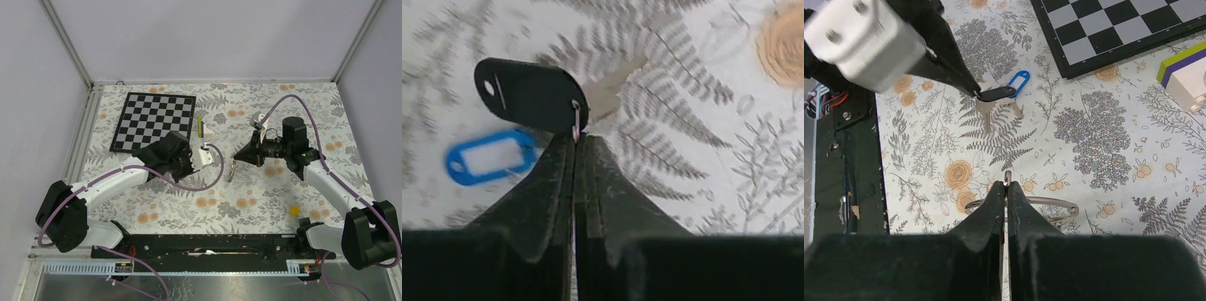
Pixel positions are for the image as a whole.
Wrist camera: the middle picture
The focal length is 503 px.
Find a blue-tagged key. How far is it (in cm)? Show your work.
Position in the image: (493, 155)
Endpoints: (486, 136), (497, 179)
Apparent size = √((497 - 486)² + (179 - 136)²) = 44 px
Real size ≈ 2.3 cm
Depth = focal length × real size / apparent size = 503 × 2.3 / 44 = 26.3 cm
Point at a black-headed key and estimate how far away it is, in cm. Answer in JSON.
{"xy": [530, 93], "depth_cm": 14.8}
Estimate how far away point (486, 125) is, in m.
0.242
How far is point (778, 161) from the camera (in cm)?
22.4
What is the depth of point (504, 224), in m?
0.078
